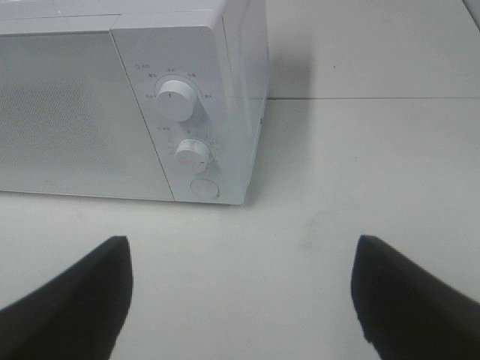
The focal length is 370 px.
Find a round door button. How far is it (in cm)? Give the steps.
Position in the image: (177, 99)
Edges: (169, 119), (182, 82)
Size in the image = sqrt((182 - 169)^2 + (119 - 82)^2) = 39 px
Real size ≈ 3.9 cm
Depth = focal length * real size / size in the image = 370 * 3.9 / 39 = 37.0 cm
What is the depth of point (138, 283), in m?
0.430
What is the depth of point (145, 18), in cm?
33.0
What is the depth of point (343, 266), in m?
0.416
